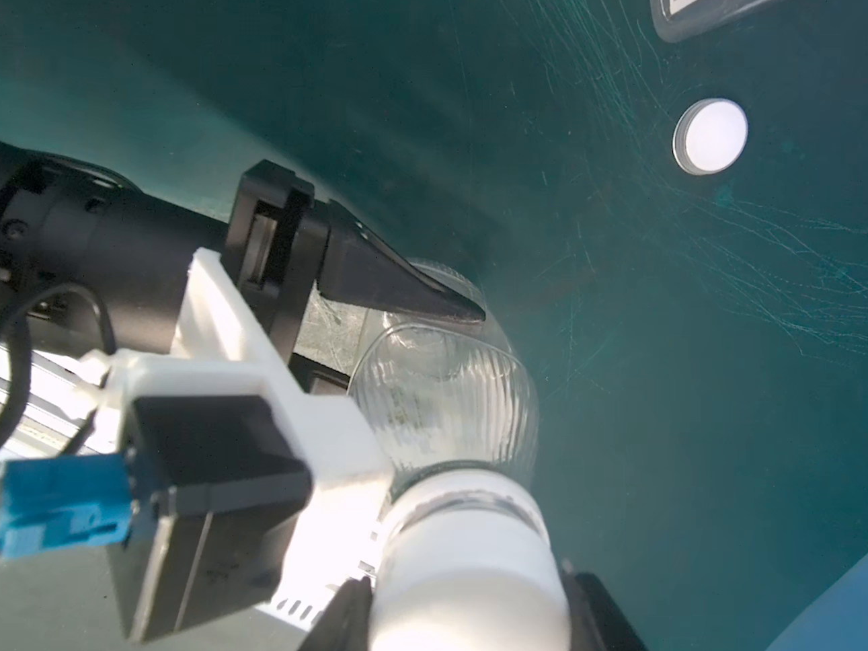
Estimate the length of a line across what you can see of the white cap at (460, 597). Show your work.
True size ≈ 3.5 cm
Edge pixels: (374, 597), (565, 597)
Apparent size = 565 - 374 = 191 px
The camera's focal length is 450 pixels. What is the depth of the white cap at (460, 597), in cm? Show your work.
Depth = focal length * true size / apparent size = 450 * 3.5 / 191 = 8.2 cm
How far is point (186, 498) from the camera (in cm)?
7.3
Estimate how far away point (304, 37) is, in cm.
25.8
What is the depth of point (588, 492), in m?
0.369
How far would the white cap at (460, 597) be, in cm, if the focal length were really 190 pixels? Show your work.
Depth = focal length * true size / apparent size = 190 * 3.5 / 191 = 3.5 cm
